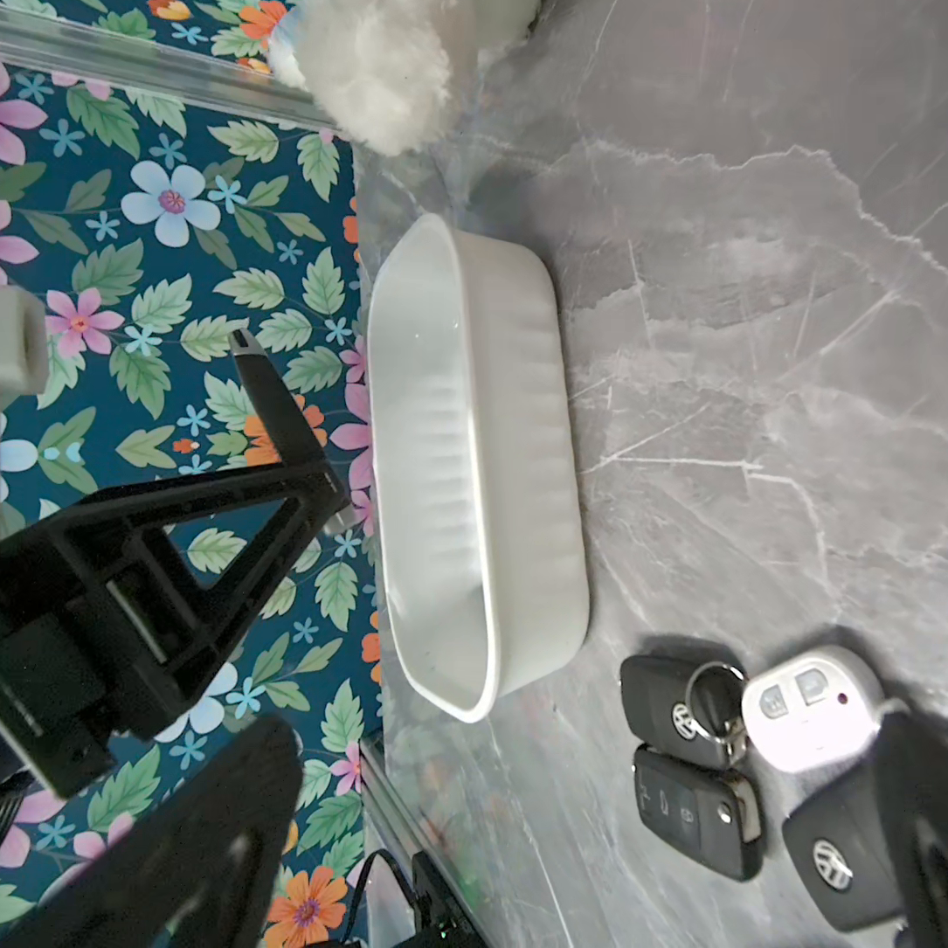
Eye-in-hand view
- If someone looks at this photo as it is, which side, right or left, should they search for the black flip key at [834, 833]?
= right
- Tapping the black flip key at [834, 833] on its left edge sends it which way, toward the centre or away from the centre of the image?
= away from the centre
